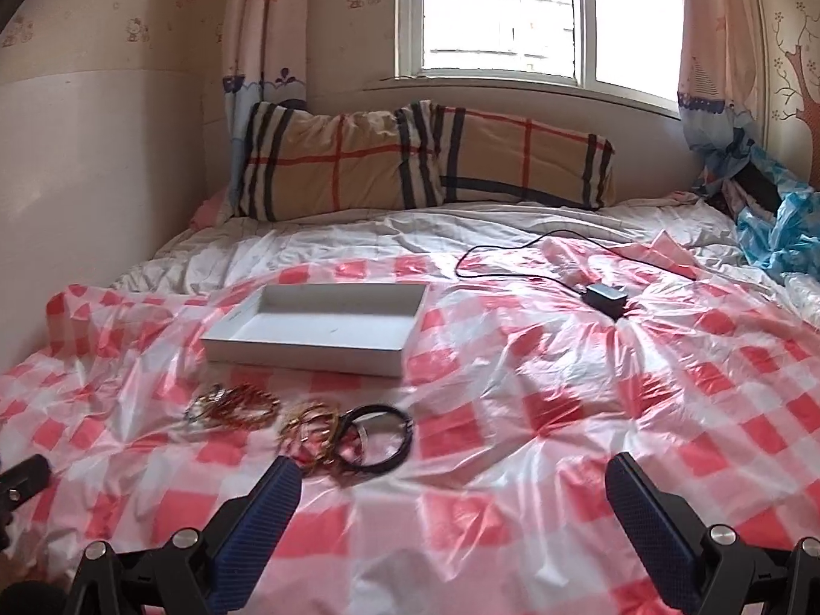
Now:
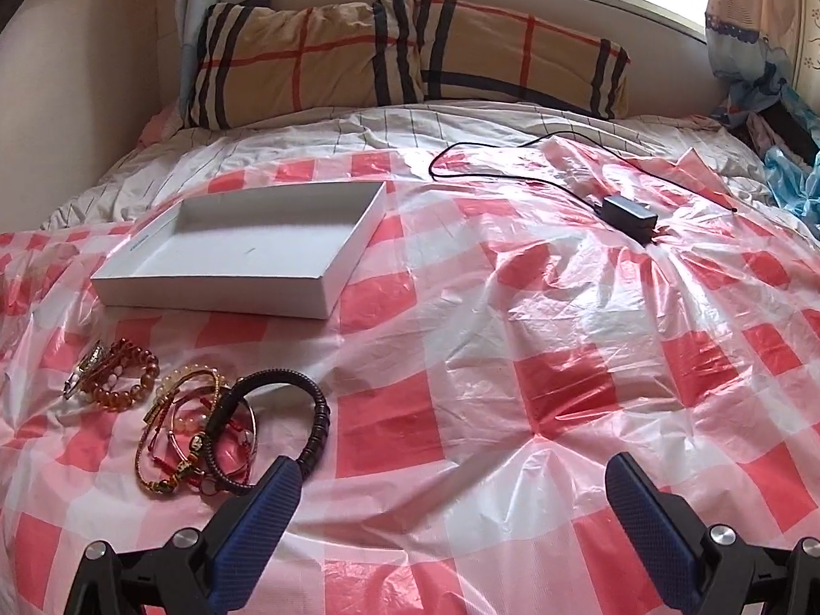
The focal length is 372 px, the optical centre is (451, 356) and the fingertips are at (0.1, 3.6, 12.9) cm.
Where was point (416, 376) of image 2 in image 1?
[465, 405]
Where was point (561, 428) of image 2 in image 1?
[551, 431]
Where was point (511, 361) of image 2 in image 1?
[519, 397]
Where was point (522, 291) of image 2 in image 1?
[525, 357]
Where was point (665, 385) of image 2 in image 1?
[617, 405]
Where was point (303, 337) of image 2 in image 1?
[388, 387]
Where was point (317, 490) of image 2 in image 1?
[410, 465]
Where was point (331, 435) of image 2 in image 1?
[415, 439]
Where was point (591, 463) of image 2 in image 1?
[569, 447]
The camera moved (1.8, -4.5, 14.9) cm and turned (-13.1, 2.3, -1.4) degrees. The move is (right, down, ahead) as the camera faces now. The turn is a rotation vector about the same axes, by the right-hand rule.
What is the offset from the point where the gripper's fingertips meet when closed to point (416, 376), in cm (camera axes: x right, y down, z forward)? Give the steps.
Same point in image 1: (465, 405)
Lens distortion: small
With the camera's turn undone = (465, 405) rotated by (13.1, -2.3, 1.4) degrees = (450, 320)
Parallax in y = 320 − 376 = -56 px
Pixels from centre = 320 − 356 = -36 px
Depth = (focal length × move down − pixels from centre × move ahead) ÷ parallax = (372 × (-4.5) − (-36) × 14.9) ÷ (-56) = (-1674 − (-536.4)) ÷ (-56) = -1137.6 ÷ (-56) = 20.3 cm
Right of the camera = (x − centre x) × depth ÷ focal length = (416 − 451) × 20.3 ÷ 372 = -1.9 cm
Down from the camera = (y − centre y) × depth ÷ focal length = (376 − 356) × 20.3 ÷ 372 = 1.1 cm
Offset = (right, down, depth) − fingertips = (-1.9, 1.1, 20.3) − (0.1, 3.6, 12.9) = (-2.0, -2.5, 7.4) cm
Is that point where the fingertips would close? no
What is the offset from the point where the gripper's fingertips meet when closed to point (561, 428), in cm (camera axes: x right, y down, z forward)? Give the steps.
Same point in image 1: (551, 431)
Lens distortion: small
With the camera's turn undone = (551, 431) rotated by (13.1, -2.3, 1.4) degrees = (533, 347)
Parallax in y = 347 − 428 = -81 px
Pixels from centre = 347 − 356 = -9 px
Depth = (focal length × move down − pixels from centre × move ahead) ÷ parallax = (372 × (-4.5) − (-9) × 14.9) ÷ (-81) = (-1674 − (-134.1)) ÷ (-81) = -1539.9 ÷ (-81) = 19.0 cm
Right of the camera ≈ 5.9 cm
Down from the camera ≈ 3.8 cm
Offset = (right, down, depth) − fingertips = (5.9, 3.8, 19.0) − (0.1, 3.6, 12.9) = (5.8, 0.2, 6.1) cm
Is that point where the fingertips would close? no
